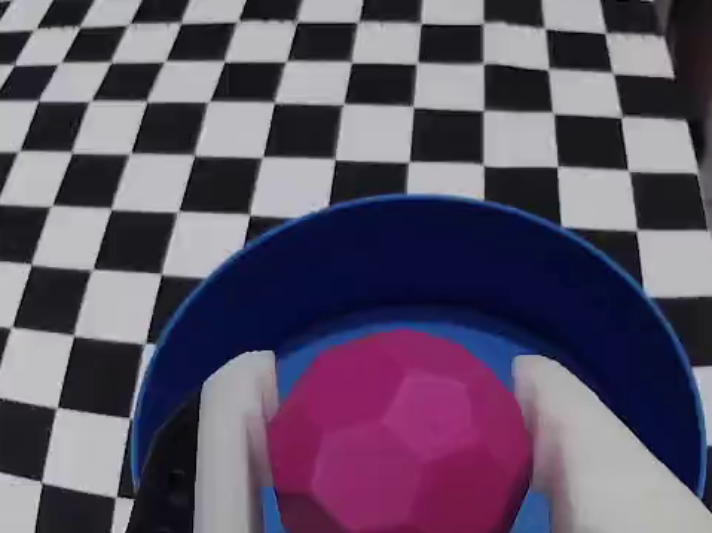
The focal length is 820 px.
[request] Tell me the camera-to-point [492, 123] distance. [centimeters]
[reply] Point [492, 123] sits 22.7 cm from the camera.
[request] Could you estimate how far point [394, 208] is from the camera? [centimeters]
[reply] The camera sees point [394, 208] at a depth of 16.4 cm.
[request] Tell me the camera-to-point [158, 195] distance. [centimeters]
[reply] The depth of point [158, 195] is 21.7 cm.
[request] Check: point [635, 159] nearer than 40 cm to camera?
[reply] yes
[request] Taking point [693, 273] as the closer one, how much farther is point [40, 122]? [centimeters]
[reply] Point [40, 122] is more remote from the camera than point [693, 273] by 3.8 cm.
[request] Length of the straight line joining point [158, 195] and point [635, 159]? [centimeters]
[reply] The straight-line distance between point [158, 195] and point [635, 159] is 13.4 cm.
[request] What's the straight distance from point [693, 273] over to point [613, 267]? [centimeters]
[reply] The distance separating point [693, 273] and point [613, 267] is roughly 5.8 cm.
